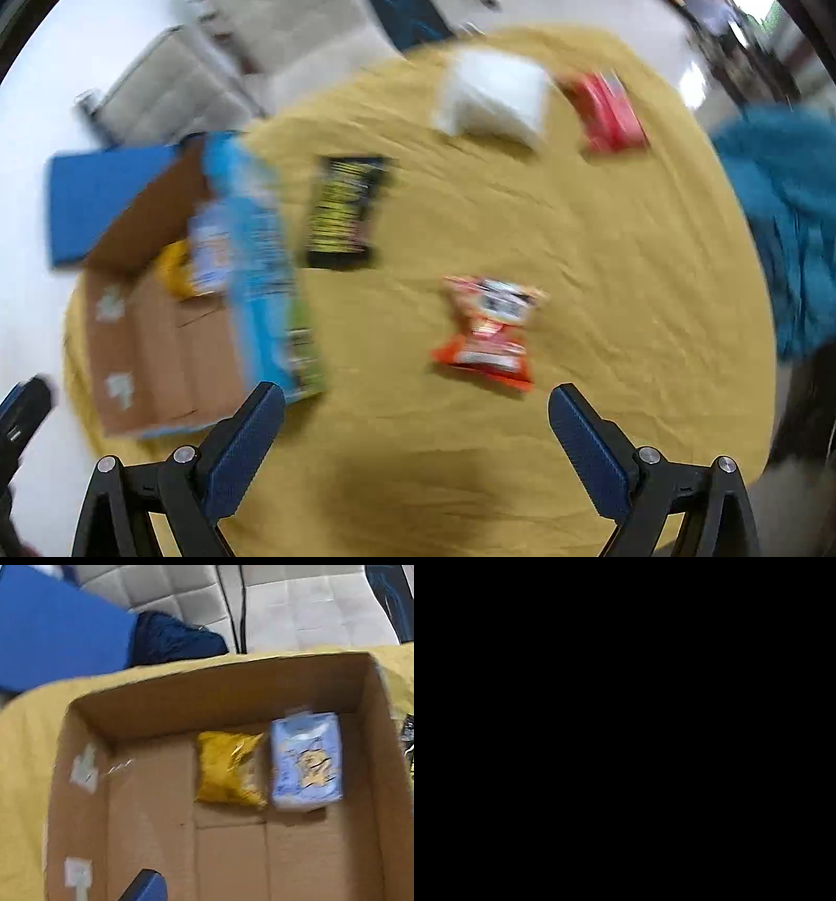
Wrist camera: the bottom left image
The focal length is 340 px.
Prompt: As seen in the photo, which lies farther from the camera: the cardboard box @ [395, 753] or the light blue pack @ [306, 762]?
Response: The light blue pack

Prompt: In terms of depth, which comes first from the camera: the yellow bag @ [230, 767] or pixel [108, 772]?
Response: The yellow bag @ [230, 767]

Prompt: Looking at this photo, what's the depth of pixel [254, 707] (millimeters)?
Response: 366 mm

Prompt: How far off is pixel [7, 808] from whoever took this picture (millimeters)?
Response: 438 mm

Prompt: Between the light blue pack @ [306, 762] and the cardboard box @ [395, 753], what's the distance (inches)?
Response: 3.7 in

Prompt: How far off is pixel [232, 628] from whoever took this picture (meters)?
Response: 0.931 m

